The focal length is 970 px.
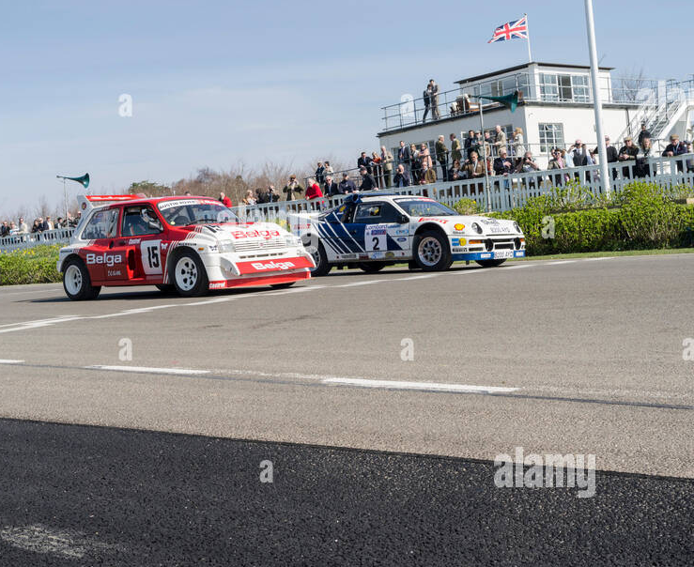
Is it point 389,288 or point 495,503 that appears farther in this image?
point 389,288

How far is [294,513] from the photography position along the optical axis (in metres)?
3.97

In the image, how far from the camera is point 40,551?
365cm

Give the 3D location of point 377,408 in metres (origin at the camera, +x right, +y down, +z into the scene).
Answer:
(0.18, 0.77, 5.97)

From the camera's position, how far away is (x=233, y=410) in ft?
20.0

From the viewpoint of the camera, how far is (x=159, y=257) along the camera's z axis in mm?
15994

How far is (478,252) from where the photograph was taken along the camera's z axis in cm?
1803

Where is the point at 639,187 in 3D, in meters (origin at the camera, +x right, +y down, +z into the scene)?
(6.65, -2.21, 22.69)

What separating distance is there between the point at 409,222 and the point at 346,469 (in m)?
14.2

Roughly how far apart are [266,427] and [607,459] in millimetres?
1939

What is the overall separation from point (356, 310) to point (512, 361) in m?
4.69

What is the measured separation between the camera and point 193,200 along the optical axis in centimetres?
1670

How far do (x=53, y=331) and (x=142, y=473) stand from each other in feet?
24.7

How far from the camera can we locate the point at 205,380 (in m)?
7.32

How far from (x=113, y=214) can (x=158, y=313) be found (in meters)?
4.28

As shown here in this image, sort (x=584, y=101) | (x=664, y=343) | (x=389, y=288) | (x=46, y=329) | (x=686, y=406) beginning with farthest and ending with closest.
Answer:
(x=584, y=101) → (x=389, y=288) → (x=46, y=329) → (x=664, y=343) → (x=686, y=406)

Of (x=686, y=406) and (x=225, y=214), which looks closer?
(x=686, y=406)

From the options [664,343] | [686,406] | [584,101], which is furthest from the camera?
[584,101]

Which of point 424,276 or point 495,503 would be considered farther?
point 424,276

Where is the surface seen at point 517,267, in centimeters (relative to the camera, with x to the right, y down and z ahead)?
(310, -30, 1795)

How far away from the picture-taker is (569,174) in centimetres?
2620

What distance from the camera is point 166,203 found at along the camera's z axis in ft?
53.8

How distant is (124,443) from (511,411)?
221 centimetres
